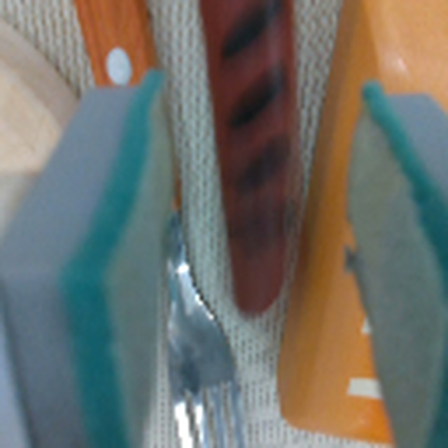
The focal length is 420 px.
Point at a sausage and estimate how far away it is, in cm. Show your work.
Position in the image: (250, 61)
Edges: (219, 157), (289, 154)
Span in the image = sqrt((289 - 219)^2 + (157 - 154)^2) = 70 px
True span: about 1.7 cm
Distance from the camera = focal length * true span / span in the image = 420 * 1.7 / 70 = 10.2 cm
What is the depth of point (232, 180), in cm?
10.6
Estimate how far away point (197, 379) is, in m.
0.144
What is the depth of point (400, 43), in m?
0.090
